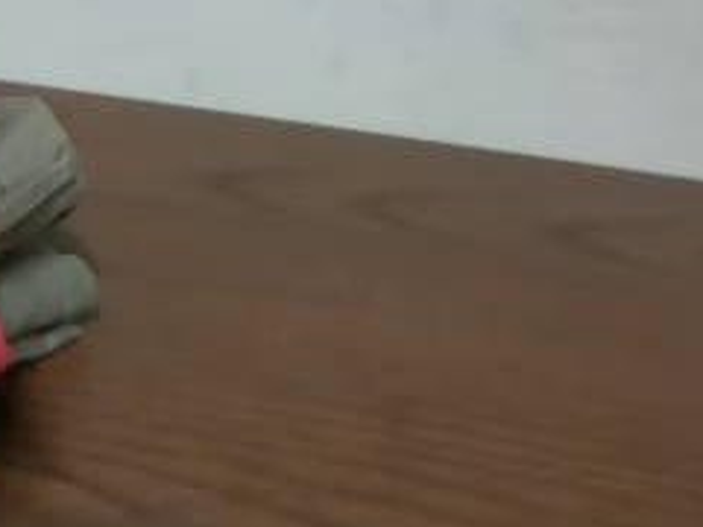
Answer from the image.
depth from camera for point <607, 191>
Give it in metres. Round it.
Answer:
0.60 metres from the camera.
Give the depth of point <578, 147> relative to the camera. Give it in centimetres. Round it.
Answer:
About 61 centimetres from the camera.
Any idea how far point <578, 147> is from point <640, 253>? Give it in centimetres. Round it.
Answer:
Around 11 centimetres, point to point.
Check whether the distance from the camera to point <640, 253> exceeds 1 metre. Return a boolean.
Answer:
False
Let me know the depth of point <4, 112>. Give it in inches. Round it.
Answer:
That's 14 inches.
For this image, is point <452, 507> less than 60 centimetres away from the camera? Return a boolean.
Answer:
True
